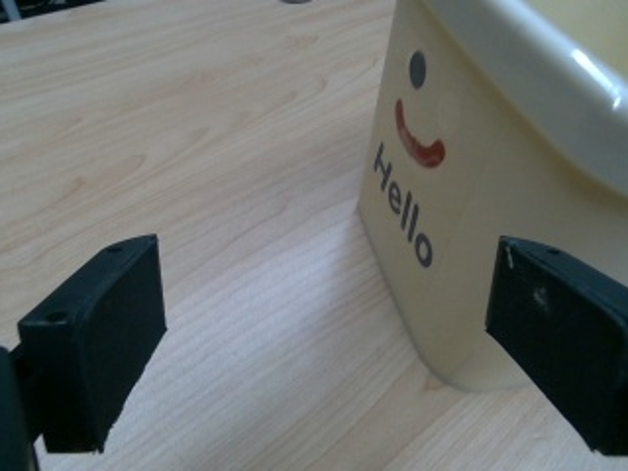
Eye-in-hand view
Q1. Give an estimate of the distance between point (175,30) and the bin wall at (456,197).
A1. It comes to 343 millimeters.

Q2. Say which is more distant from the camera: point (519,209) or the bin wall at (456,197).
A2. the bin wall at (456,197)

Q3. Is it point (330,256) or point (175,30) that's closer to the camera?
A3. Closer: point (330,256)

